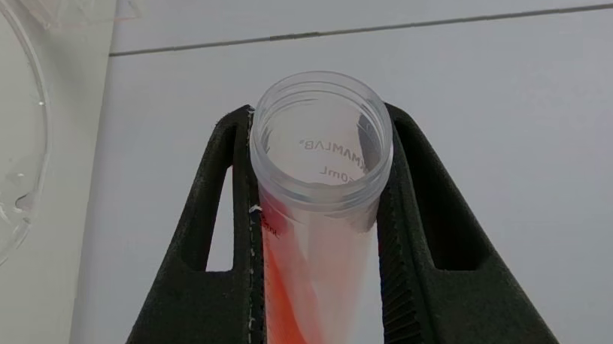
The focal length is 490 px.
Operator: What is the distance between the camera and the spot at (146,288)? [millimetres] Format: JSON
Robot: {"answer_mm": 368}
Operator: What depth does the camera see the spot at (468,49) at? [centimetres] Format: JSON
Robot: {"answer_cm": 42.3}
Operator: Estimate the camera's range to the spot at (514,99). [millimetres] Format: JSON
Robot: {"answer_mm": 404}
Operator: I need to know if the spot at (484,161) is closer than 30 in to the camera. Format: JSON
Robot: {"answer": true}
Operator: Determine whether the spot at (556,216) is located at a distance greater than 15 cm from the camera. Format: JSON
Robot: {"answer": true}
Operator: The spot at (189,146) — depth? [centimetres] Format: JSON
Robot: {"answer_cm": 40.9}
